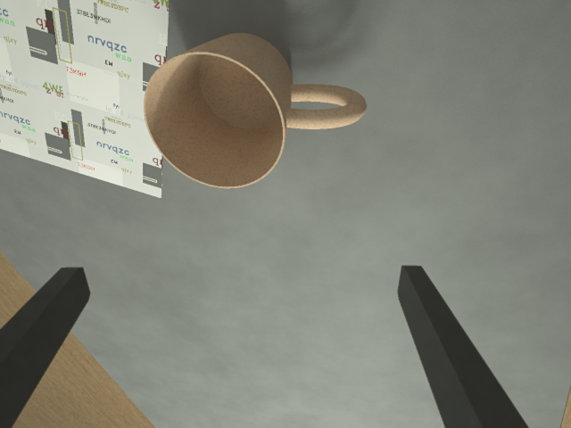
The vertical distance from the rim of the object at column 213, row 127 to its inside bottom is 61 millimetres.
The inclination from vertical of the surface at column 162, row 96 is 6 deg.
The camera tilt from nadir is 39 deg.
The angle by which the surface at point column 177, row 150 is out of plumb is 5 deg.
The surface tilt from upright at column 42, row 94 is 90 deg.
